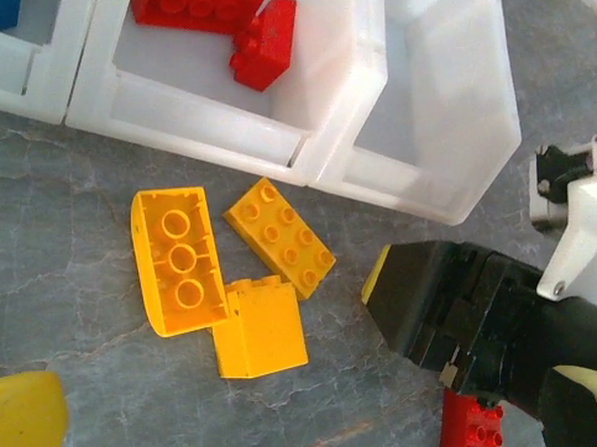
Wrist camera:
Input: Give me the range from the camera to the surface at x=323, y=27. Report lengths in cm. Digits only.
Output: 25.5
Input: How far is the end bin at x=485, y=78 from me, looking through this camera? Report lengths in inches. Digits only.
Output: 12.3
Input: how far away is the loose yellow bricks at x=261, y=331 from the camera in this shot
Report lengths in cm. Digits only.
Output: 21.8
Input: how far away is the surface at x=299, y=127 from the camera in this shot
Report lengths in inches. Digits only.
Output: 10.1
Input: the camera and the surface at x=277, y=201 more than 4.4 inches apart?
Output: yes
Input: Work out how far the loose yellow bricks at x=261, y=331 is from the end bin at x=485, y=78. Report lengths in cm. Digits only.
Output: 21.8
